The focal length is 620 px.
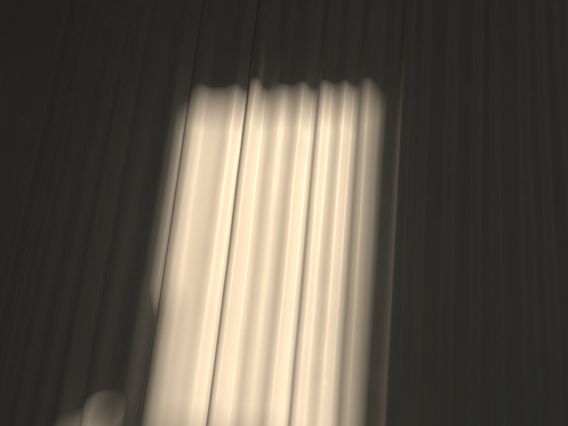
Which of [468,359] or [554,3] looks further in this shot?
[554,3]

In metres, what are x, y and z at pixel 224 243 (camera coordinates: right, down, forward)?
(-0.52, 0.27, 5.37)

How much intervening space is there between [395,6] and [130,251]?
10.7 ft

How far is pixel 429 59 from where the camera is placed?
5.50 meters

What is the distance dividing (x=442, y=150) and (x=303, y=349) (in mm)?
1992

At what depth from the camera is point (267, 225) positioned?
528 centimetres

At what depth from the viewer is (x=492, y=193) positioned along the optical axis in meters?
4.87

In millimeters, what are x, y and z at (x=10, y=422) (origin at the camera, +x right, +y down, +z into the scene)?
(-2358, 1807, 5203)

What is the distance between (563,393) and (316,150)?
2757 millimetres

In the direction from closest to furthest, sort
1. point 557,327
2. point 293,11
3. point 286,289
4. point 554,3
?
point 557,327
point 286,289
point 554,3
point 293,11

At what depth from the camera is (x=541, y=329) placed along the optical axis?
4.45 meters

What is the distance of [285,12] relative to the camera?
6.01m

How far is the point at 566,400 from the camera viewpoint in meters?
4.24

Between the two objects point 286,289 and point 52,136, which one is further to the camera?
point 52,136

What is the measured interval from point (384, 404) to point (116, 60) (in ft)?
13.9

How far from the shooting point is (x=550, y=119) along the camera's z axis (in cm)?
504

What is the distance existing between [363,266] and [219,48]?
2.60 meters

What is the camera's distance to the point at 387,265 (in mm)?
4908

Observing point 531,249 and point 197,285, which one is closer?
point 531,249

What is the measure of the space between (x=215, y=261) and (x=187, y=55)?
6.99 ft

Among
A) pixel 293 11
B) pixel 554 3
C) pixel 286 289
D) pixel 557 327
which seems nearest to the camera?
pixel 557 327

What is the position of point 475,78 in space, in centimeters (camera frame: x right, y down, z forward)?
(161, -112, 528)

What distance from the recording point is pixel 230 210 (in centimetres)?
547
